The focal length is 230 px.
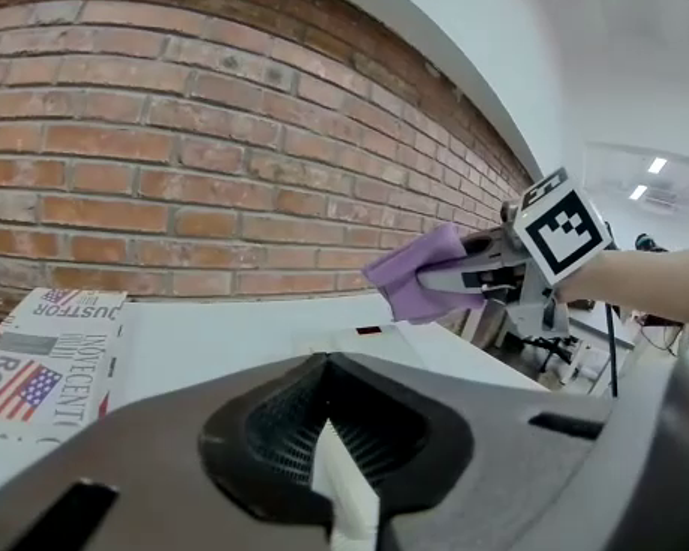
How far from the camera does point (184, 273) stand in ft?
1.163

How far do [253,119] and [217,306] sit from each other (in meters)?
0.357

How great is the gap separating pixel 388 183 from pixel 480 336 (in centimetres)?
176.1

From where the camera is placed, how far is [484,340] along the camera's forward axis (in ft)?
6.421

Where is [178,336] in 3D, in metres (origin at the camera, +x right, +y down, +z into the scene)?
(-0.244, 0.098, 0.287)

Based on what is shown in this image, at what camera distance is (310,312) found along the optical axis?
1.534 feet

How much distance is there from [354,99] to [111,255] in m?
0.574

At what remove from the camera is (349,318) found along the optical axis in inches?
19.14

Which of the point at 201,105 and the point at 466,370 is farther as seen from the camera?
the point at 466,370

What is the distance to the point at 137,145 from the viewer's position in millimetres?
233

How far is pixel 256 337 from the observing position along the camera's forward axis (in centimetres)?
34.5

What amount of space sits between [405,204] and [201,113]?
541 mm

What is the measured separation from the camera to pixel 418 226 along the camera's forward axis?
690mm

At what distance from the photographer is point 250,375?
0.087 m

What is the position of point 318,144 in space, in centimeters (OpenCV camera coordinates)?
(-5.0, -26.7, 41.0)

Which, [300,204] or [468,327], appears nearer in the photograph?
[300,204]

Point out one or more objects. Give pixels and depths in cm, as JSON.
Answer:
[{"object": "cloth", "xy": [415, 264], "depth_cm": 26.5}, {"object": "phone", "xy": [366, 339], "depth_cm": 29.5}]

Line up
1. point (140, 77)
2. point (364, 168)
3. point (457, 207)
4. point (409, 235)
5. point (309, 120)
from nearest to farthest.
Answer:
point (140, 77) < point (309, 120) < point (364, 168) < point (409, 235) < point (457, 207)
